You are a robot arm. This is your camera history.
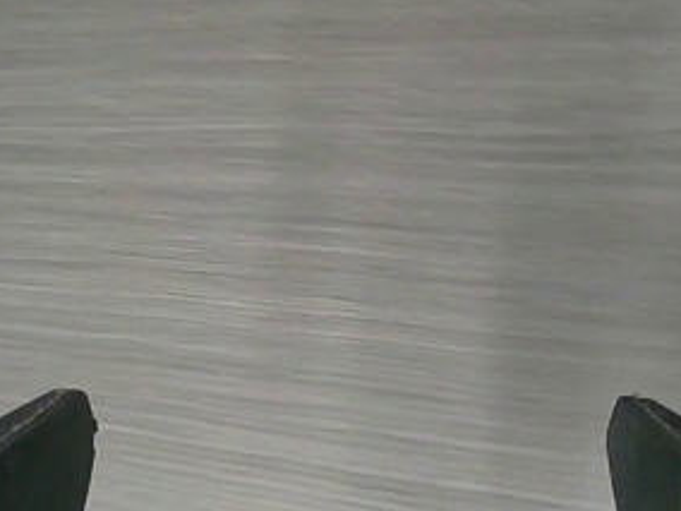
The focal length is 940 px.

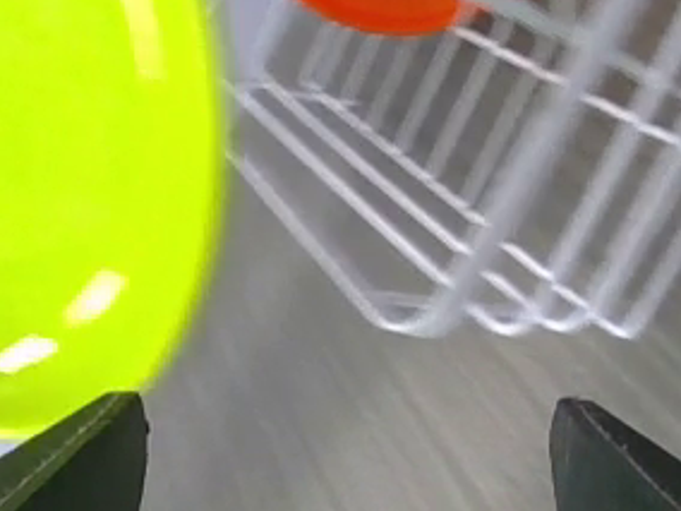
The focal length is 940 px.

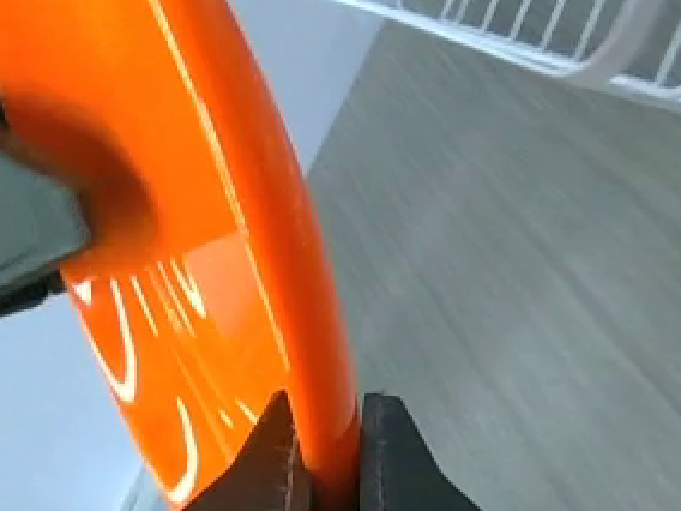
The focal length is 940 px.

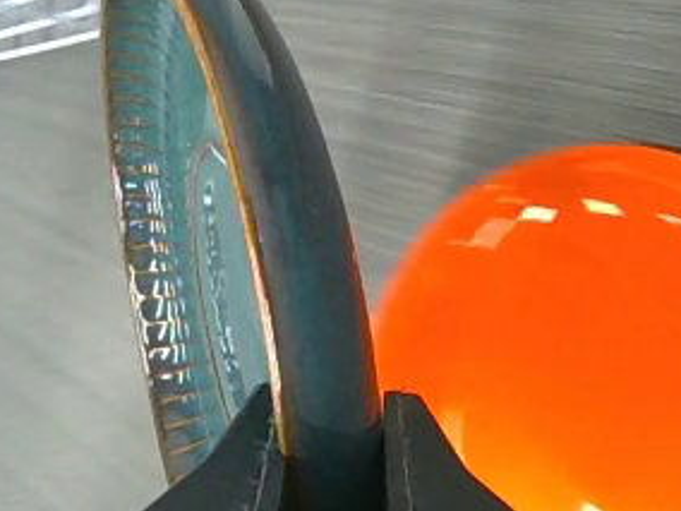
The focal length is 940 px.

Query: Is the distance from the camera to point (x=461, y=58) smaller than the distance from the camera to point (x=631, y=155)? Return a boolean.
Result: false
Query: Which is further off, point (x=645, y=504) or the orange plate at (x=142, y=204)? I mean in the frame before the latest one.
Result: point (x=645, y=504)
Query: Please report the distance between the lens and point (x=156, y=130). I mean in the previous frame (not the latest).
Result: roughly 7.3 inches
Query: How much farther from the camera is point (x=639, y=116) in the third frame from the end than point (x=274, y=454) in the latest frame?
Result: 9.1 inches
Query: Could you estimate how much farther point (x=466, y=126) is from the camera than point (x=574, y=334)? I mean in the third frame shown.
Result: roughly 4.8 inches
